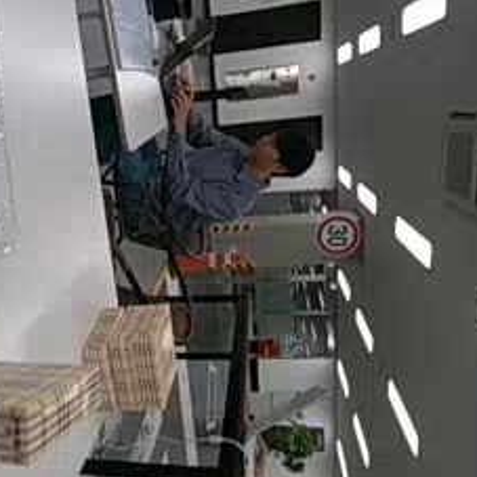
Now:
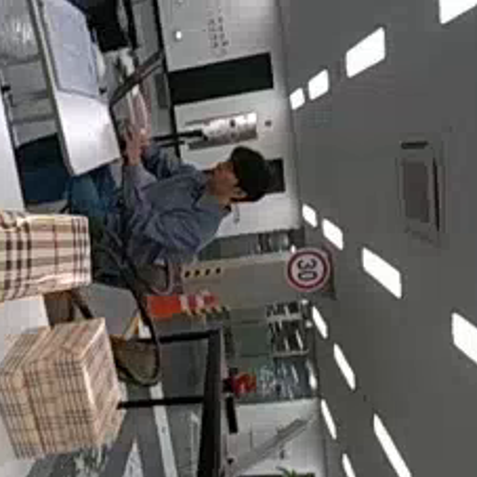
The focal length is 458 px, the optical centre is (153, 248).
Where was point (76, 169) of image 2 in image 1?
[130, 145]
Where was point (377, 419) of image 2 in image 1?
[391, 383]
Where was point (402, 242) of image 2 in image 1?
[438, 214]
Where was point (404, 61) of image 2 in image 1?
[464, 27]
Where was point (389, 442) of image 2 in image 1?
[401, 405]
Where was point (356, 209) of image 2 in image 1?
[394, 176]
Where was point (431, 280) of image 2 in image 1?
[463, 255]
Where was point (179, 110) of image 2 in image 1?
[219, 59]
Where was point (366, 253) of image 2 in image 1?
[400, 221]
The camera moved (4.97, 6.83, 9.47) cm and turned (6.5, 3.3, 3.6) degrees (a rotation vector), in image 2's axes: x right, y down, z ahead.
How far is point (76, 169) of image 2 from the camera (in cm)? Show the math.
Same point in image 1: (130, 145)
Lens distortion: small
Corrected for the turn = (130, 145) rotated by (-6.5, -3.3, -3.6) degrees = (99, 201)
Shift in y = 201 - 169 = 32 px
Pixels from centre = 201 - 248 = -47 px
Depth = (focal length × move down - pixels from centre × move ahead) / shift = (458 × 6.83 - (-47) × 9.47) / 32 = (3128.14 - (-445.09)) / 32 = 3573.23 / 32 = 111.7 cm
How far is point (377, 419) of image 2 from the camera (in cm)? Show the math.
Same point in image 1: (391, 383)
Lens distortion: small
Corrected for the turn = (391, 383) rotated by (-6.5, -3.3, -3.6) degrees = (376, 422)
Shift in y = 422 - 419 = 3 px, too small to triangulate
Estimated depth ≈ 539.9 cm
